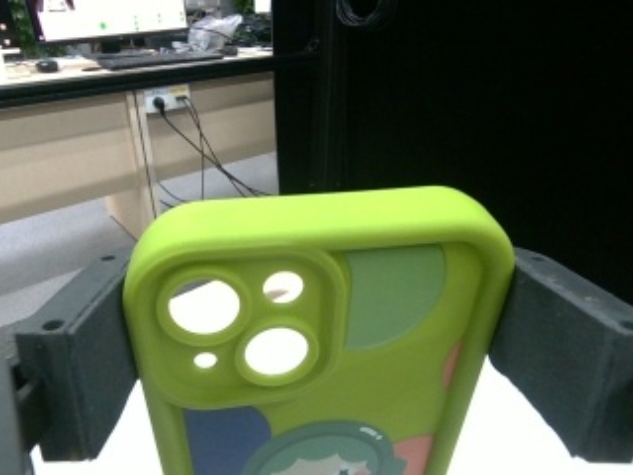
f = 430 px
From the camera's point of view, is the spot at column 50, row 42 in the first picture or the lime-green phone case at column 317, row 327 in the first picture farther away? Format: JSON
{"estimate": "spot at column 50, row 42 in the first picture"}
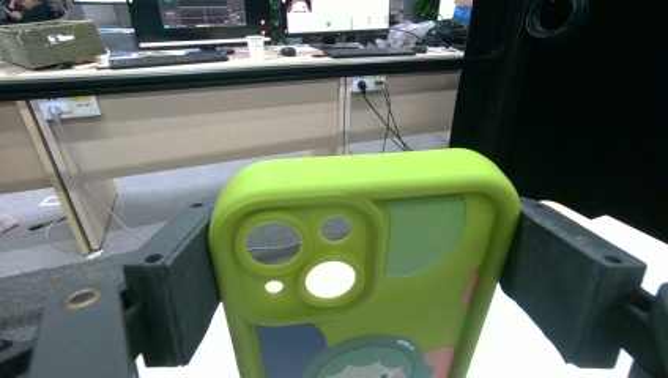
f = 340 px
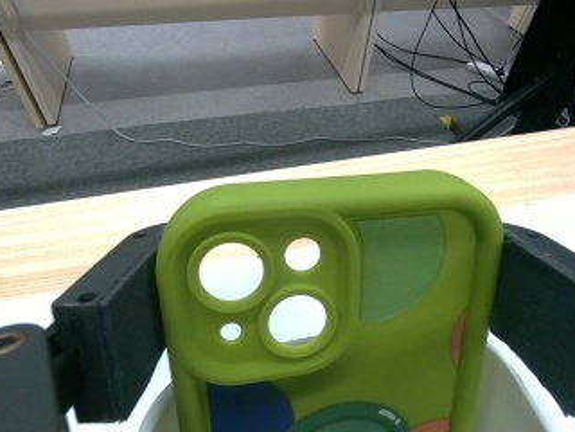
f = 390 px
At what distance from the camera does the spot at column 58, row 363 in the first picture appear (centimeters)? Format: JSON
{"estimate_cm": 6.3}
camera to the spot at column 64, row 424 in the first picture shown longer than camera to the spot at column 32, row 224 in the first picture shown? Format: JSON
{"estimate": false}
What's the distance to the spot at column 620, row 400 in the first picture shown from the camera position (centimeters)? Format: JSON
{"estimate_cm": 7.3}
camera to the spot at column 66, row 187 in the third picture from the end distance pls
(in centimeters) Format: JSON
{"estimate_cm": 140.9}
